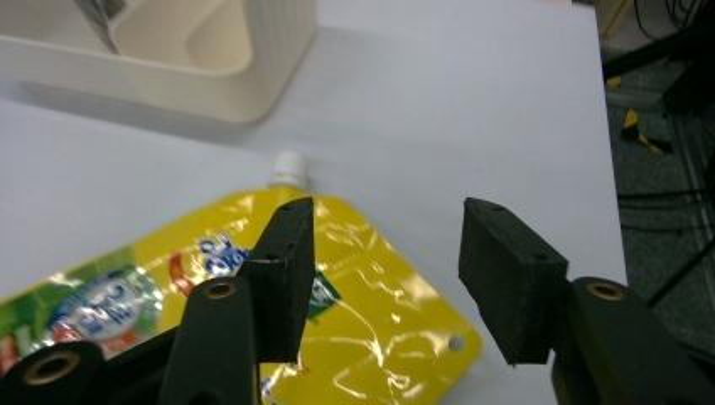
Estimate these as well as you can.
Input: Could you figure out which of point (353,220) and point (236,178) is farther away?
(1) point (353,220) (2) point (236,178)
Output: (2) point (236,178)
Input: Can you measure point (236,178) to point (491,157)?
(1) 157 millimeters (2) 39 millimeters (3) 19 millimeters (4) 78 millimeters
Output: (1) 157 millimeters
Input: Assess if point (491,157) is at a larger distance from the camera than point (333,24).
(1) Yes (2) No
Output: (2) No
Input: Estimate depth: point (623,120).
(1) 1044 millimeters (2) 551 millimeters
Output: (1) 1044 millimeters
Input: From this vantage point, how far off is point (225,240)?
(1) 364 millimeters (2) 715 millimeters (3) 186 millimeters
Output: (3) 186 millimeters
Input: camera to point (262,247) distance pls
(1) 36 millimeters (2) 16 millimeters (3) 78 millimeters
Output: (3) 78 millimeters
